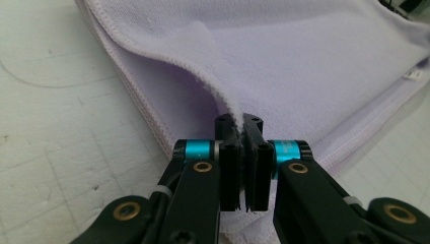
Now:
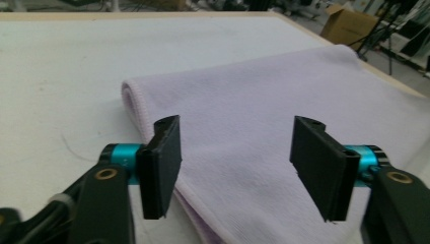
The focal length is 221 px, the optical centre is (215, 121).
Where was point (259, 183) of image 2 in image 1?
hidden
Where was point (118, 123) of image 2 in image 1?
[77, 41]
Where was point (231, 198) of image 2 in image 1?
hidden
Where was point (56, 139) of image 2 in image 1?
out of view
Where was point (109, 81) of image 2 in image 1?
out of view
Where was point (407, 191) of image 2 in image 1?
on the gripper
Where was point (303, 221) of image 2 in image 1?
hidden
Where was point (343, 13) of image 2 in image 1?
out of view
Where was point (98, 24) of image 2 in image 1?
out of view
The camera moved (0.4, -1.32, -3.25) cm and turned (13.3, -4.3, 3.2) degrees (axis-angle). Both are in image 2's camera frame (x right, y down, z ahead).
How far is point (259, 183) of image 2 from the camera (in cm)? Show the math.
Match in image 1: hidden, so can't triangulate
Depth by eye ≈ 16.9 cm
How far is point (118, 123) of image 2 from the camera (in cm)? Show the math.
Match in image 1: (77, 41)
Lens distortion: small
With the camera's turn undone = (77, 41) rotated by (-13.3, 4.3, -3.2) degrees = (103, 104)
Disparity in y = 104 - 123 = -19 px
Pixels from centre = 104 - 121 = -17 px
Depth = (focal length · move down - pixels from centre · move ahead) / disparity = (221 · (-1.32) - (-17) · (-3.25)) / (-19) = (-291.72 - 55.25) / (-19) = -346.97 / (-19) = 18.3 cm
